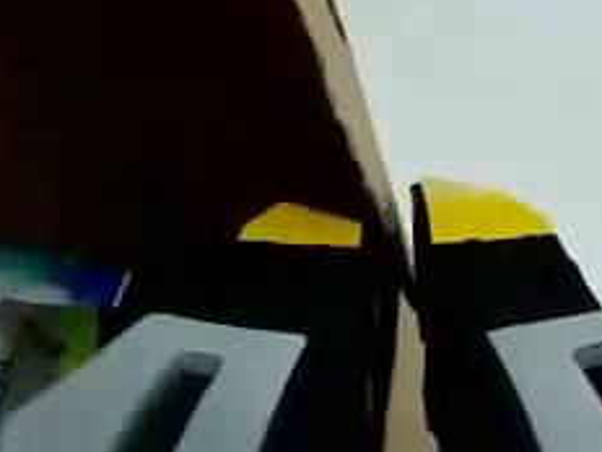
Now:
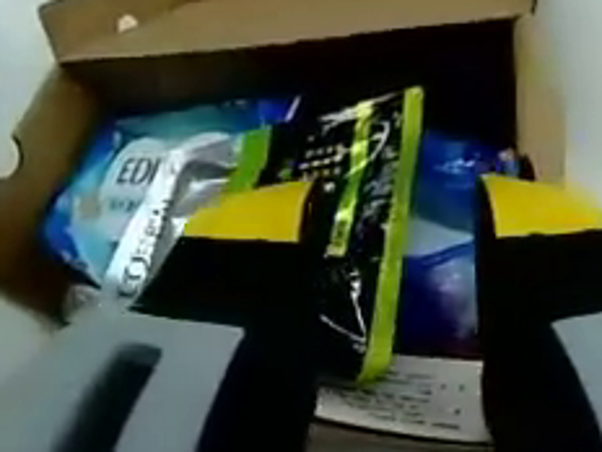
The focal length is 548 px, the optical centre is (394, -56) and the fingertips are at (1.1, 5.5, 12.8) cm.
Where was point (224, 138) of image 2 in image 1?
[60, 301]
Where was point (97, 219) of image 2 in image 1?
out of view
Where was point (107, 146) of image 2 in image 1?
out of view
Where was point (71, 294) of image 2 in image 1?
out of view
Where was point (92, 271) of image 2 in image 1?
out of view
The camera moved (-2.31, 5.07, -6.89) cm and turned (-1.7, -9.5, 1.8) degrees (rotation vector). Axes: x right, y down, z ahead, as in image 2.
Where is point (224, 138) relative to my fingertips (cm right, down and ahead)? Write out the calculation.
Same point in image 1: (60, 301)
Lens distortion: too large to triangulate
Estimated depth ≈ 25.2 cm
Right of the camera ≈ -8.5 cm
Down from the camera ≈ 9.7 cm
Offset = (right, down, depth) − fingertips = (-8.5, 9.7, 25.2) − (1.1, 5.5, 12.8) = (-9.6, 4.2, 12.4) cm
If I closed now, would that point be between the fingertips? no
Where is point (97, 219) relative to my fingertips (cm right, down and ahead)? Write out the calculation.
Same point in image 1: out of view, so can't triangulate
Estimated depth ≈ 25.0 cm
Right of the camera ≈ -17.0 cm
Down from the camera ≈ 15.7 cm
Offset = (right, down, depth) − fingertips = (-17.0, 15.7, 25.0) − (1.1, 5.5, 12.8) = (-18.1, 10.2, 12.2) cm
If I closed now, would that point be between the fingertips? no
